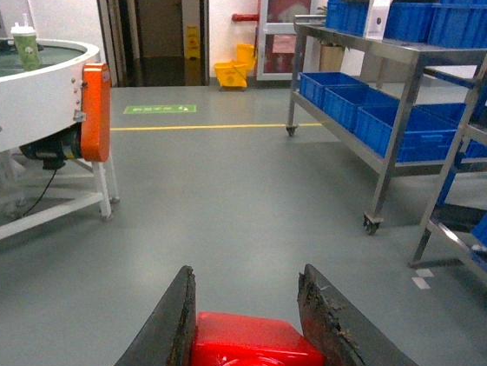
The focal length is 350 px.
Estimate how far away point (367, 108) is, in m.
1.978
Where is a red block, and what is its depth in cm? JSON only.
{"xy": [253, 363], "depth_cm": 7.4}
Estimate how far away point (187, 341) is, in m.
0.080
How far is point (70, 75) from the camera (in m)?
1.450
